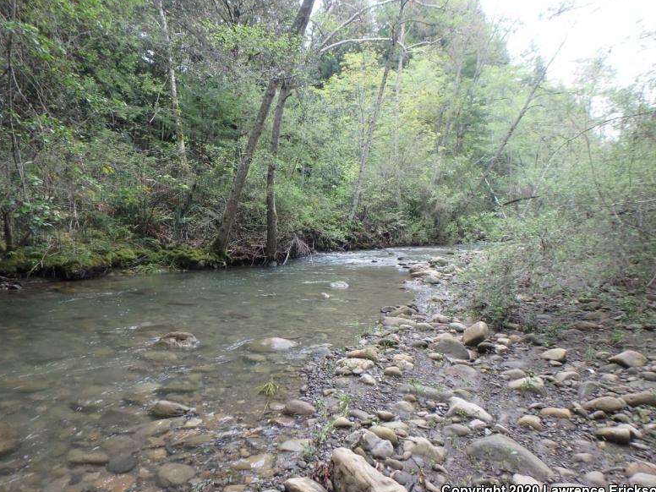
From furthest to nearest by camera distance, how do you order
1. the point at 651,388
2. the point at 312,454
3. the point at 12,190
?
the point at 12,190 → the point at 651,388 → the point at 312,454

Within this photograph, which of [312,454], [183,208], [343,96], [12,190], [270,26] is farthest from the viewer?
[343,96]

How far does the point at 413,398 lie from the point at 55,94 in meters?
7.02

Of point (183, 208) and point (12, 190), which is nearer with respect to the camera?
point (12, 190)

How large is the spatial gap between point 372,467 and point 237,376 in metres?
1.88

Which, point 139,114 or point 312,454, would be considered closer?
point 312,454

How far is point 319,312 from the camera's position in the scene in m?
5.91

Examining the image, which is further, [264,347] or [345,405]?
[264,347]

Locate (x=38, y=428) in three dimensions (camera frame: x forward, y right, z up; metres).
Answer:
(2.59, -2.19, -1.38)

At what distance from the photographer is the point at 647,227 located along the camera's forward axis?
153 inches

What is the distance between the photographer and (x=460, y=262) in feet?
30.1

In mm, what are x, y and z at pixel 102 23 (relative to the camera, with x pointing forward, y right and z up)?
(5889, -3855, 3811)

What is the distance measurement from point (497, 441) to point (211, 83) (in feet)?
42.7

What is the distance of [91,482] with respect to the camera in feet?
6.84

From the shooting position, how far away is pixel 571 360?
3.65 m

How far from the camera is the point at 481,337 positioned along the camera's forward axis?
4207 mm

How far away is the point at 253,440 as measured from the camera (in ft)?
8.31

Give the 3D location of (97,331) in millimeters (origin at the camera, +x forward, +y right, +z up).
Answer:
(4648, -3132, -1168)

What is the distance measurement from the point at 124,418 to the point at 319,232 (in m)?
11.1

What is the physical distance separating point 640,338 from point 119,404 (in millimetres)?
5437

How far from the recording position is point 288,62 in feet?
28.6

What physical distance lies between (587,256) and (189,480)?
4782mm

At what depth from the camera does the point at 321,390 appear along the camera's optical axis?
326 cm
